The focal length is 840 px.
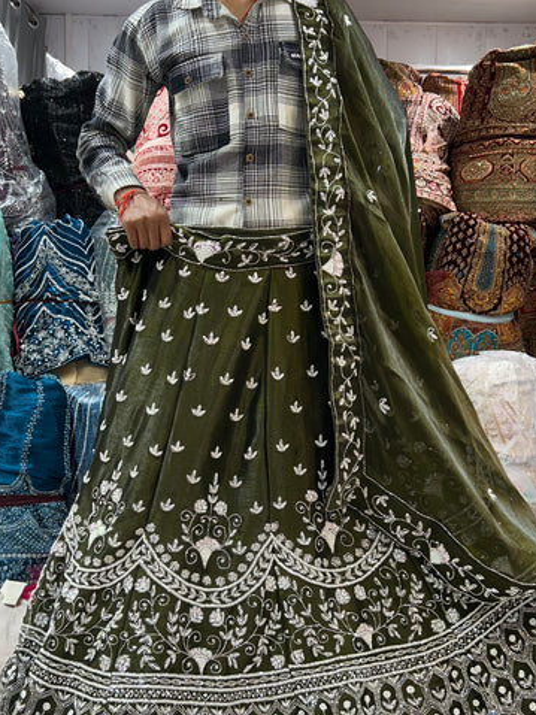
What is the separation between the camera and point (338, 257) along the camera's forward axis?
1333mm

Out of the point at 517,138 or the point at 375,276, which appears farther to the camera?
the point at 517,138

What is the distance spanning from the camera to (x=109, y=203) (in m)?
1.42

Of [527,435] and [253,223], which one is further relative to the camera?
[527,435]

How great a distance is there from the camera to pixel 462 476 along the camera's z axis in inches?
52.6

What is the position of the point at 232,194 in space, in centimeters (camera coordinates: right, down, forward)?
(-6, -27, 140)

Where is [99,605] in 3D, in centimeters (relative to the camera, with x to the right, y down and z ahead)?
(-26, 38, 128)

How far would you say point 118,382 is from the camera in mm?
1398

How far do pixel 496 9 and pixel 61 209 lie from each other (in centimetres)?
277

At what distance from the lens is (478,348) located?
276cm

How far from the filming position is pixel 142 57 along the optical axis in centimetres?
146

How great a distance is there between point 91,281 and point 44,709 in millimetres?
1776

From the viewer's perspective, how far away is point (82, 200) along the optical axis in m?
3.02

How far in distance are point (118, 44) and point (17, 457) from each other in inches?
56.4

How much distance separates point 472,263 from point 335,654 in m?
1.72

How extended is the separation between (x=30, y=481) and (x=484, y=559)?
1610mm

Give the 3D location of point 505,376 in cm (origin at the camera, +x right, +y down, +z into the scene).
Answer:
(70, 6, 250)

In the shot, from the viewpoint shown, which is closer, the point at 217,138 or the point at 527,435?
the point at 217,138

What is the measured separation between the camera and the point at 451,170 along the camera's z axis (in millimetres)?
2972

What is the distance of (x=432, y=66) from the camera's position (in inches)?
185

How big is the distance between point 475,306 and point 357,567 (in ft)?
5.25
